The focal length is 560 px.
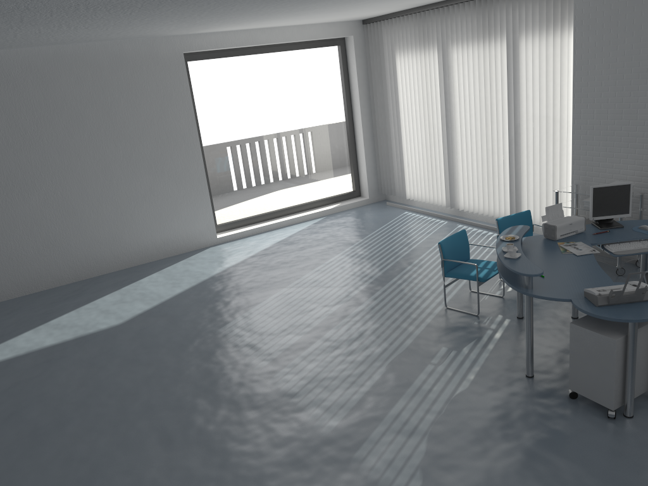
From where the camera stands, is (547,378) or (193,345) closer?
(547,378)

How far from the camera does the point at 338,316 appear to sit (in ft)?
19.4

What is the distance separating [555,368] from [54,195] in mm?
6646

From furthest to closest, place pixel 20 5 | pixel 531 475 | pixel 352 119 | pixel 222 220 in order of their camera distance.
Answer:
pixel 352 119, pixel 222 220, pixel 20 5, pixel 531 475

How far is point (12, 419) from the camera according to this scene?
4.74 meters

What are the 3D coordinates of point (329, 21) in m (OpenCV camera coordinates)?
(0.09, -3.59, 9.11)

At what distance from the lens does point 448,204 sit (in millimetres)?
8927

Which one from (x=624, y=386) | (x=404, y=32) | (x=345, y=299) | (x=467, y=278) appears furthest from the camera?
(x=404, y=32)

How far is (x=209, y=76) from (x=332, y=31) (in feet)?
7.26

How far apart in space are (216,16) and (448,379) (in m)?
4.67

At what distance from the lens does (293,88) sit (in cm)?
957

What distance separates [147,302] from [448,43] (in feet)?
18.0

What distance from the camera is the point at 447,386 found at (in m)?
4.44

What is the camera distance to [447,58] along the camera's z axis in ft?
26.9

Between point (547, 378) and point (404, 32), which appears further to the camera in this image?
point (404, 32)

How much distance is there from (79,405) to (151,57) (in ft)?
16.9

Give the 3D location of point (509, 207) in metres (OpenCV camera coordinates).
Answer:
(2.61, -0.50, 7.90)

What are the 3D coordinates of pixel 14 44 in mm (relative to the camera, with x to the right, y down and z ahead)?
(-3664, -2351, 6651)

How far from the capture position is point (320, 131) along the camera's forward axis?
394 inches

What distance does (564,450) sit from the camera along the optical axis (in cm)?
360

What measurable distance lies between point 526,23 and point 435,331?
4.06 m

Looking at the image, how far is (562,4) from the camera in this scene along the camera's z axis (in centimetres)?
637

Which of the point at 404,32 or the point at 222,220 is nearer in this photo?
the point at 404,32
